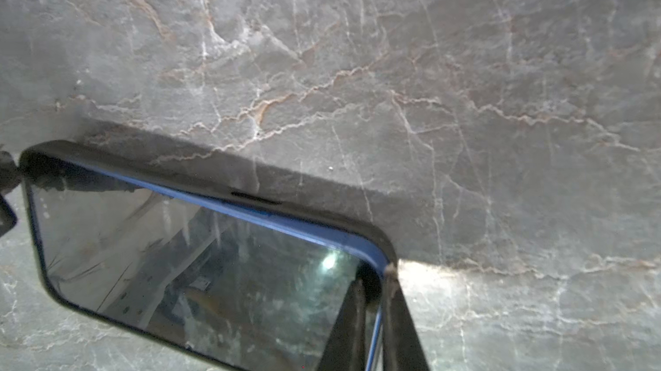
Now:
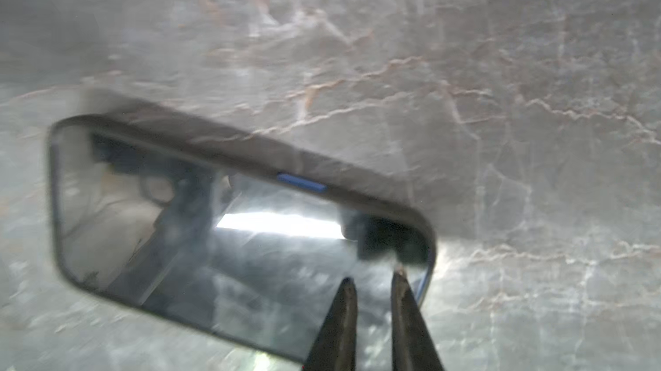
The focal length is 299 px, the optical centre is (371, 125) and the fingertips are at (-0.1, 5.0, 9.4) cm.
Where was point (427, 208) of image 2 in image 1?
[386, 222]
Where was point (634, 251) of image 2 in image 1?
[608, 264]
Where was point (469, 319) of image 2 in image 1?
[439, 338]
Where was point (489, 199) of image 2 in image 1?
[449, 212]
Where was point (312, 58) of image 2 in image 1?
[261, 74]
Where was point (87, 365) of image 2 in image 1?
out of view
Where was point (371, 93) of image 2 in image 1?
[321, 106]
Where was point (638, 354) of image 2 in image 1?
out of view
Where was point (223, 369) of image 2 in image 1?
out of view
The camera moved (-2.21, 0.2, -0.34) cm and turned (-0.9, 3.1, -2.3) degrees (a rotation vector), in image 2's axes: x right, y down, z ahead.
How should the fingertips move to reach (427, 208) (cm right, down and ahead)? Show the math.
In image 1: (386, 222)
Lens distortion: small
With the camera's turn undone = (386, 222) rotated by (0.9, -3.1, 2.3) degrees = (366, 217)
Disparity in x = 366 - 427 = -61 px
Pixels from centre = 366 - 371 = -5 px
Depth = (focal length * move right - pixels from centre * move ahead) / disparity = (299 * (-2.21) - (-5) * (-0.34)) / (-61) = (-660.79 - 1.7) / (-61) = -662.49 / (-61) = 10.9 cm
Right of the camera: about 2.0 cm
Down from the camera: about 2.8 cm
Offset = (right, down, depth) - fingertips = (2.0, 2.8, 10.9) - (-0.1, 5.0, 9.4) = (2.1, -2.2, 1.5) cm
Between the fingers? no
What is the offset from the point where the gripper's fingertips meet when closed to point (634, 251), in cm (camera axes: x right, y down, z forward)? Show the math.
In image 1: (608, 264)
Lens distortion: small
With the camera's turn undone = (608, 264) rotated by (0.9, -3.1, 2.3) degrees = (576, 262)
Disparity in x = 576 - 634 = -58 px
Pixels from centre = 576 - 371 = 205 px
Depth = (focal length * move right - pixels from centre * move ahead) / disparity = (299 * (-2.21) - 205 * (-0.34)) / (-58) = (-660.79 - (-69.7)) / (-58) = -591.09 / (-58) = 10.2 cm
Right of the camera: about 9.0 cm
Down from the camera: about 4.1 cm
Offset = (right, down, depth) - fingertips = (9.0, 4.1, 10.2) - (-0.1, 5.0, 9.4) = (9.1, -0.9, 0.8) cm
Between the fingers? no
